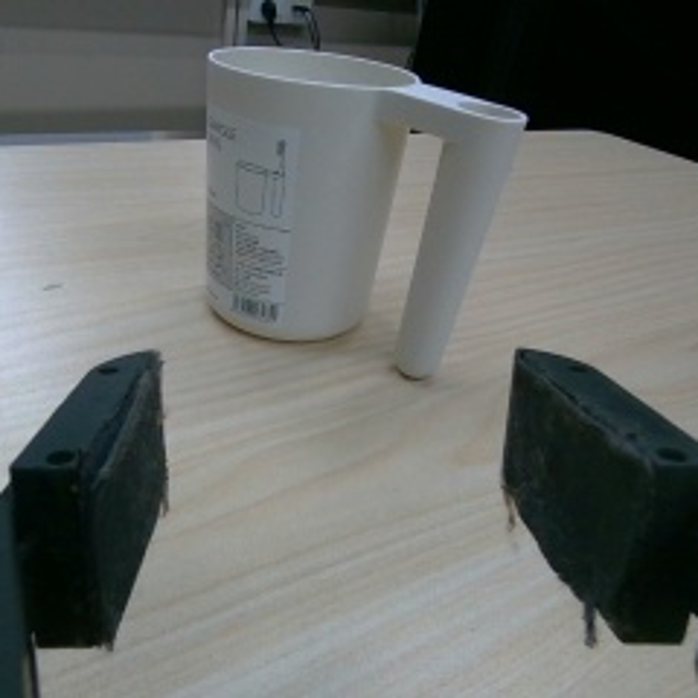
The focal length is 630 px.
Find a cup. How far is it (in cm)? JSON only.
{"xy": [315, 111], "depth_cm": 19.7}
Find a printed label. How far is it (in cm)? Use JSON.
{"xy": [251, 149], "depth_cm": 20.9}
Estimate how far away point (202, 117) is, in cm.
166.5
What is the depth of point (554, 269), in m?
0.34
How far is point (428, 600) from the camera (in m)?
0.15
